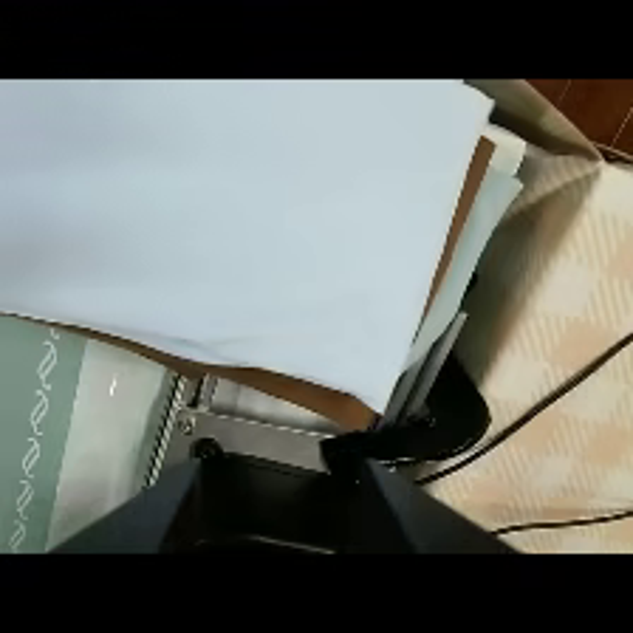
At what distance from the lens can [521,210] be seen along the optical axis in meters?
0.437

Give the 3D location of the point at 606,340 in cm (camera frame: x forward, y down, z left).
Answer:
(47.2, -0.8, -24.1)

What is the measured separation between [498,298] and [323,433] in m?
0.158

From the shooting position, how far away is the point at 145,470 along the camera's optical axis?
0.466 m

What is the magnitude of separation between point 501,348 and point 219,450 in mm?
215

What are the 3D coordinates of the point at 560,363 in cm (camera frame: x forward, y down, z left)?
(47.5, 0.8, -20.9)

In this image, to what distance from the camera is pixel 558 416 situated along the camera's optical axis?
1.638ft

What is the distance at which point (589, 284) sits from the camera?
17.59 inches

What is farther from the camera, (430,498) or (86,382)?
(86,382)

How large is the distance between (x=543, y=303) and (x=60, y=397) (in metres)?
0.334

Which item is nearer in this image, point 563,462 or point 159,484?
point 159,484

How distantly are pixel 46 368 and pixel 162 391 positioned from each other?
76 millimetres

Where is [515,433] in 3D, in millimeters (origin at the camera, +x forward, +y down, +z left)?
(500, 63, -186)

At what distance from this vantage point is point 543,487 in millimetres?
532

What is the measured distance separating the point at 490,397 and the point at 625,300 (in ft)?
0.374

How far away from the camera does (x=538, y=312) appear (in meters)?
0.451

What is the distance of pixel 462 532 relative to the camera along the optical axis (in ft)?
0.460

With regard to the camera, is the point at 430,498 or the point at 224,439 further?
the point at 224,439

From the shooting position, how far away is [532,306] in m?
0.450

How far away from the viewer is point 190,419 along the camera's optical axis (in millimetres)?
452

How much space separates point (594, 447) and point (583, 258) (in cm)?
17.0
